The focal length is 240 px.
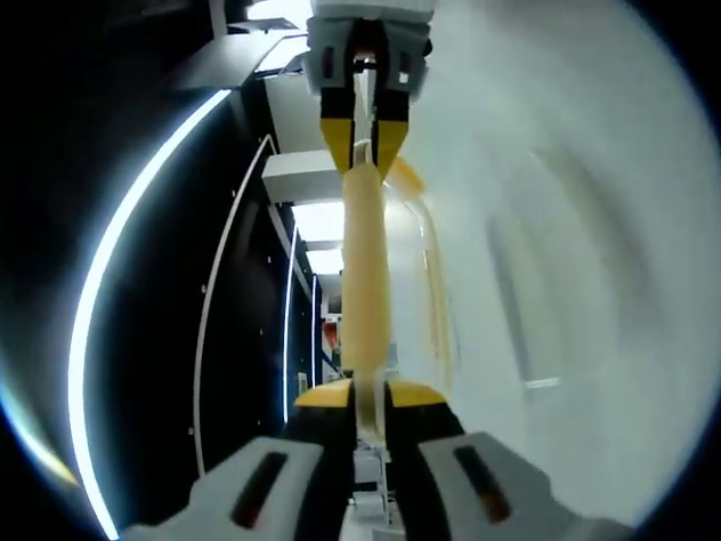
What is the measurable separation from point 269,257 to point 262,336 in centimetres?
168.9

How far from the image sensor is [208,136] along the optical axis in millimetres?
2506

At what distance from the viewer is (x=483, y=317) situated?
10.83 inches

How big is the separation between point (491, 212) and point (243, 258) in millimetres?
4112

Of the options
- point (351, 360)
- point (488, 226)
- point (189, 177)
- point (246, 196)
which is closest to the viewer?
point (351, 360)

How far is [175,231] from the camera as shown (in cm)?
208.1

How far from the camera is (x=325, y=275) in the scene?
21.281ft

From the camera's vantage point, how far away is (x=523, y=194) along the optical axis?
0.180 m

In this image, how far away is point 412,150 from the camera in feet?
1.796

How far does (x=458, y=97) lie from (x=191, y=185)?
3.148 m

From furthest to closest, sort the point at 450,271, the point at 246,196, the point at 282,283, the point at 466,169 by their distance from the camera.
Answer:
the point at 282,283 > the point at 246,196 > the point at 450,271 > the point at 466,169

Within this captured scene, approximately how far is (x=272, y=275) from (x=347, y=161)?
519.0 centimetres

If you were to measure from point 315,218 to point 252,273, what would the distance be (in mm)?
2632

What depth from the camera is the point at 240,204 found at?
143.55 inches

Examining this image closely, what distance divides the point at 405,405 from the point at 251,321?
427.7 cm

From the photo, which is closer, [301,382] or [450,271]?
[450,271]

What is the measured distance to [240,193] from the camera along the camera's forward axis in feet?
11.408

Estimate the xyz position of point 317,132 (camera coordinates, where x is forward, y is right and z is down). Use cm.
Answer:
(482.3, -99.2, -314.9)

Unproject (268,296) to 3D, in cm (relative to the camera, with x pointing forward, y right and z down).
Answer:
(466.8, -188.2, 52.5)

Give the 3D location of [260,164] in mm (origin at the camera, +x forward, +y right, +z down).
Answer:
(4342, -2074, -2180)

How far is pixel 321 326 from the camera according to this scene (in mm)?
6962

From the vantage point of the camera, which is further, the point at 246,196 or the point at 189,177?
the point at 246,196

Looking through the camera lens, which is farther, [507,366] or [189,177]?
[189,177]
